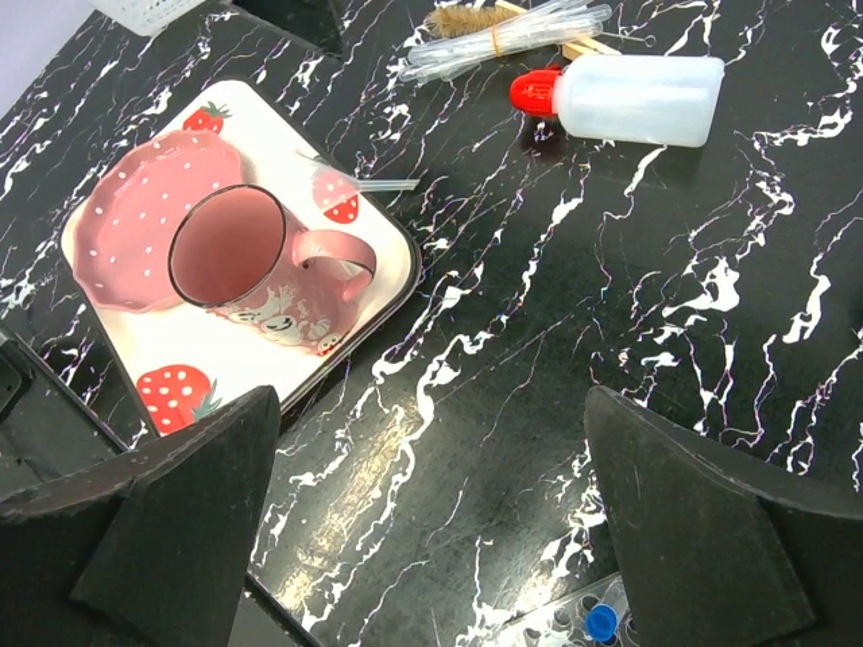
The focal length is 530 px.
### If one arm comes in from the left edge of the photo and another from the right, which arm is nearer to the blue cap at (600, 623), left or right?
right

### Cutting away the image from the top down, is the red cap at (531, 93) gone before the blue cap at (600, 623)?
yes

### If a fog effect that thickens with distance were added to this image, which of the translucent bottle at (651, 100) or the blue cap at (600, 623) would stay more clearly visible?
the blue cap

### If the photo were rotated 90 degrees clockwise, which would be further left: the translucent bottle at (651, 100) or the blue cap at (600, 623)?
the blue cap

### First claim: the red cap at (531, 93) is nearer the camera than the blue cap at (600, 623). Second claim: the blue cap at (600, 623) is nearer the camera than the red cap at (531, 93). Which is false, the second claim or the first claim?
the first claim

